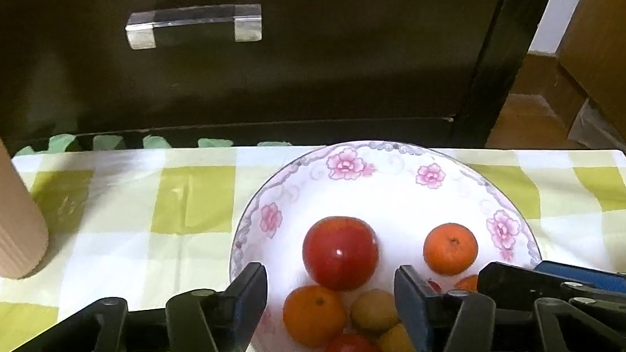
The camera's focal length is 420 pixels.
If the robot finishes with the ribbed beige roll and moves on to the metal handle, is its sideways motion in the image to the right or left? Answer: Right
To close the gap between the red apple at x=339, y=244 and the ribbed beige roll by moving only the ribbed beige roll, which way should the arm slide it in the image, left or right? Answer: Right
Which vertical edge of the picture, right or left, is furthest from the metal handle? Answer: Right
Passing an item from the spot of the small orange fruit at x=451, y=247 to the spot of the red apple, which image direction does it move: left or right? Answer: Left
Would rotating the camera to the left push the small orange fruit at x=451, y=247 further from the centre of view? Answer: Yes
